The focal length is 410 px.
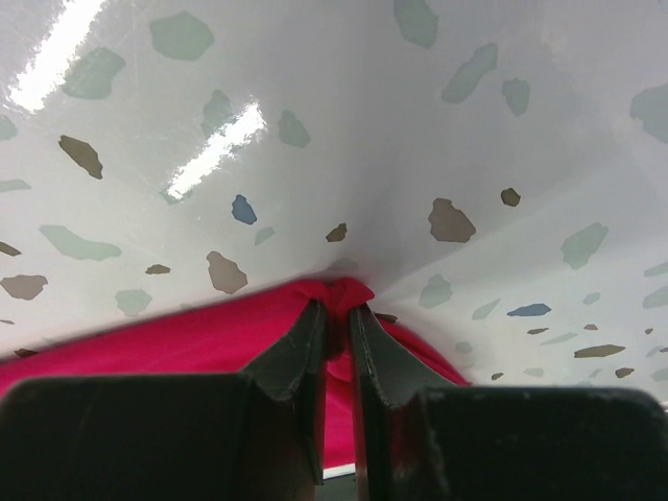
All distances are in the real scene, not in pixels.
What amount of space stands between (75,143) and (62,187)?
0.017m

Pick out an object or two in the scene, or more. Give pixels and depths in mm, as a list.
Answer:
- red shirt (157, 350): 161 mm

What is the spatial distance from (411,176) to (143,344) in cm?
12.4

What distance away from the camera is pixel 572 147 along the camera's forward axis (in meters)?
0.099

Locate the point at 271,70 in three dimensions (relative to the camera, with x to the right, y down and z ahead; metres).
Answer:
(-0.015, -0.039, 0.084)

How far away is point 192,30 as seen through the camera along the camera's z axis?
0.078m

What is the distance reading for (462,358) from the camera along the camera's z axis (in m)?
0.188

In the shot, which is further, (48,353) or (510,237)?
(48,353)

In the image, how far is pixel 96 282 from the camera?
140 millimetres

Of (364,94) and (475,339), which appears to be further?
(475,339)

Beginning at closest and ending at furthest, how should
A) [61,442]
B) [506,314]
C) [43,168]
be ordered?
1. [61,442]
2. [43,168]
3. [506,314]

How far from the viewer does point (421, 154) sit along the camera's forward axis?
10.1 cm

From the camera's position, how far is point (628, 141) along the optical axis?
0.323 ft

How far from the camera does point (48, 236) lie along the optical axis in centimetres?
12.2

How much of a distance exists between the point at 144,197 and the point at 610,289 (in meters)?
0.157

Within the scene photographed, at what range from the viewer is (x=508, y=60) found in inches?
3.27

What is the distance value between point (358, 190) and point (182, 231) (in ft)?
0.177

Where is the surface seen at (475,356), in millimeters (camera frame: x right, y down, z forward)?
(60, 45, 186)
